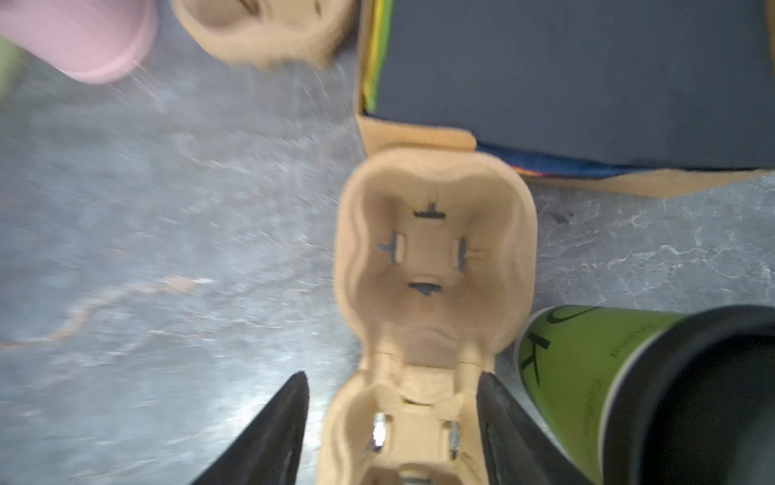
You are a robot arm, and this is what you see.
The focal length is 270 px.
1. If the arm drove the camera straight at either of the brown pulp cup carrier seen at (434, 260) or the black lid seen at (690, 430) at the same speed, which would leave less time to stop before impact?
The black lid
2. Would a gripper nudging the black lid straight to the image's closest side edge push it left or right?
Right
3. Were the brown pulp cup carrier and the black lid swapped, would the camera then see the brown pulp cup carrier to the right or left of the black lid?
Right
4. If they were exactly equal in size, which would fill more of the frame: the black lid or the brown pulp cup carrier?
The black lid
